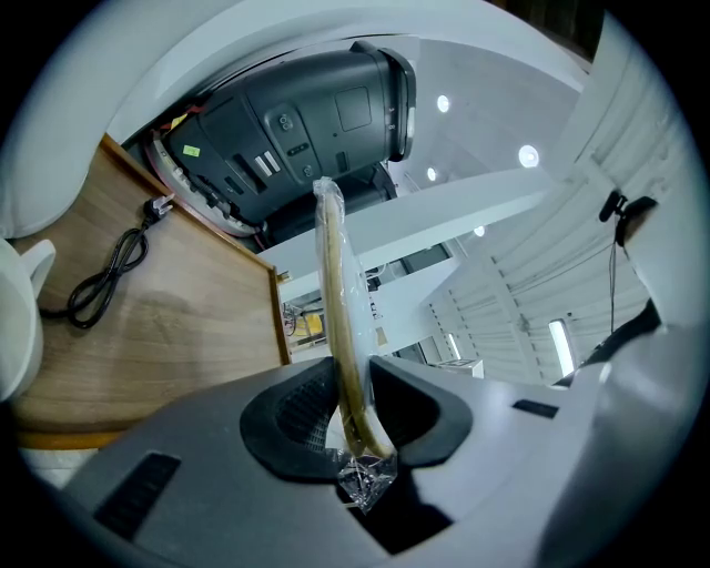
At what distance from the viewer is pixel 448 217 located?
737 millimetres

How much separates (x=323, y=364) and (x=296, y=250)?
0.782m

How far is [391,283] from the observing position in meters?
4.590

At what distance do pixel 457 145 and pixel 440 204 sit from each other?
3.931 metres

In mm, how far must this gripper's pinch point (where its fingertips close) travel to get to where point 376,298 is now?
4436

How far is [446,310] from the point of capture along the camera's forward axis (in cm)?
391.8

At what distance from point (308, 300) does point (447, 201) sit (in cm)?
133.5

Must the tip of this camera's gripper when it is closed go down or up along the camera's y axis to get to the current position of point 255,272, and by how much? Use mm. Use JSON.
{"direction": "up", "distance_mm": 71}

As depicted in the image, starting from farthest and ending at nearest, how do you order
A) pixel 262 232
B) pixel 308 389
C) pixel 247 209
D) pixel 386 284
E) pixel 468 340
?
pixel 386 284, pixel 468 340, pixel 262 232, pixel 247 209, pixel 308 389

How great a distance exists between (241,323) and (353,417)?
0.866 feet

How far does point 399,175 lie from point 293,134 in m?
5.090

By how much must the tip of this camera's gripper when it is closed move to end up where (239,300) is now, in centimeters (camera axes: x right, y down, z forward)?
(-22.1, -1.6, 16.6)

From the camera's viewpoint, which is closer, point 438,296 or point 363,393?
point 363,393

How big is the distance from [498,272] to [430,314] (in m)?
2.526

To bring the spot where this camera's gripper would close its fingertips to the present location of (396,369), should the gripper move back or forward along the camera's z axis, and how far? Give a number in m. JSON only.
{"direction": "back", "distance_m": 0.031}

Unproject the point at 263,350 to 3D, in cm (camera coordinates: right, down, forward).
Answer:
(-17.6, 13.7, 29.1)

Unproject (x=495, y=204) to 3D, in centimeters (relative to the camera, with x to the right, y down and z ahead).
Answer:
(79.6, -42.4, 72.8)

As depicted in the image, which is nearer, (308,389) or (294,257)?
(308,389)

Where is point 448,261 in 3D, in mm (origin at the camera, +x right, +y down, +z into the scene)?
(2805, -553, 4537)

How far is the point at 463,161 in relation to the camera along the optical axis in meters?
2.981

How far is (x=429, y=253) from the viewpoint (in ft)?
16.007

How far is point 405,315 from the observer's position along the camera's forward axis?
445.1 centimetres

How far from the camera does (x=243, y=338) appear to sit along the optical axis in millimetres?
254

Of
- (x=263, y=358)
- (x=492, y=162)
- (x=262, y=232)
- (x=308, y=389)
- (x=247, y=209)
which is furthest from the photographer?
(x=492, y=162)

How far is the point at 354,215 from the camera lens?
0.818m

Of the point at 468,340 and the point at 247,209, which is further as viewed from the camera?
the point at 468,340

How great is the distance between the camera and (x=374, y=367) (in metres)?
0.092
